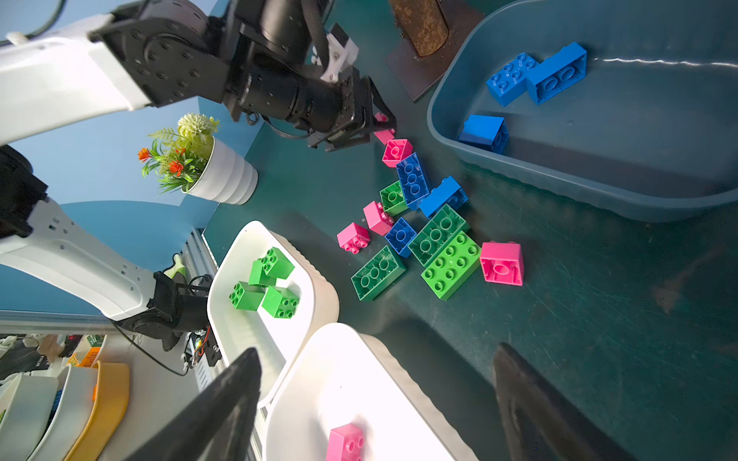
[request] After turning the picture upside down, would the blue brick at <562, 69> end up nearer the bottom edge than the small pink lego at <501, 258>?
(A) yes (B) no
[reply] A
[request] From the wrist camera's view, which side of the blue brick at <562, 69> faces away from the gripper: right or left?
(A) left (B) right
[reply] B
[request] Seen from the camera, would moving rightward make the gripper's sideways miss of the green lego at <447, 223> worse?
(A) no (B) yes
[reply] A
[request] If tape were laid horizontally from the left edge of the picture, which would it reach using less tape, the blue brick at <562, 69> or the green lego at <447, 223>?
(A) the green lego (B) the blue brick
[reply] A
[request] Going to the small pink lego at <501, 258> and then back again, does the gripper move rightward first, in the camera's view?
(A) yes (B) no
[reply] A
